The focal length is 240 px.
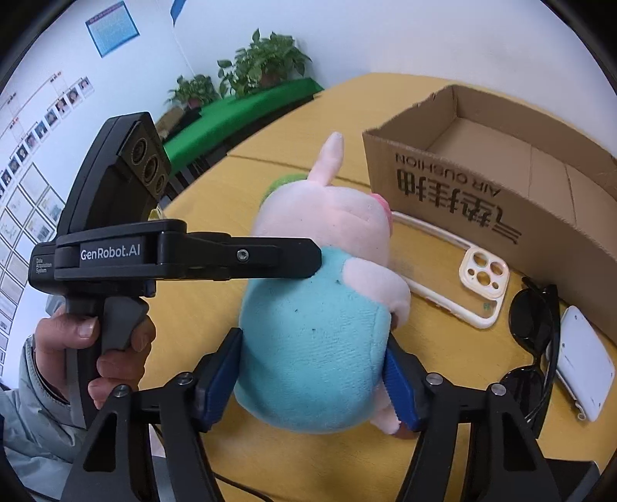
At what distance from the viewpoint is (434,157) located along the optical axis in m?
0.173

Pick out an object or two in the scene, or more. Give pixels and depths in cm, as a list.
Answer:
- phone case (478, 282): 17.4 cm
- yellow table (424, 328): 17.3 cm
- cardboard box (501, 200): 14.9 cm
- plush pig (320, 309): 10.1 cm

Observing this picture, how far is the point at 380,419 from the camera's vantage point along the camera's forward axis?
11.5 cm

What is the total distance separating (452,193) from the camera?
0.189m

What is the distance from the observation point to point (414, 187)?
0.726ft

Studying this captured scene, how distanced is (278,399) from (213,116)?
4.273ft

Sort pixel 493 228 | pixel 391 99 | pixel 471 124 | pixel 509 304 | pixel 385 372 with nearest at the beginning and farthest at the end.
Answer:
pixel 385 372
pixel 509 304
pixel 493 228
pixel 471 124
pixel 391 99

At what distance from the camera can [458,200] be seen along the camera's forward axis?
0.189 m

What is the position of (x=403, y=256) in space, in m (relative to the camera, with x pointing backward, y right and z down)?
(-0.215, 0.092, -0.011)

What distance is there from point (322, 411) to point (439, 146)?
37.9cm

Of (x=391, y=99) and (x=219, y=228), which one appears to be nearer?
(x=219, y=228)

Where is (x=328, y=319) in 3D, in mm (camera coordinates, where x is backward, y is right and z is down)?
(-99, 8, 22)

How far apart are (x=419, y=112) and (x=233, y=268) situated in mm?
338

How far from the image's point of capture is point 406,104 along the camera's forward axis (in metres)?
0.432

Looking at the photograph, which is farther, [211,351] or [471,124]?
[471,124]

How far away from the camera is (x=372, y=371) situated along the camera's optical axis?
94 millimetres

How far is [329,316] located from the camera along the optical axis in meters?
0.100

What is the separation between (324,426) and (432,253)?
181mm
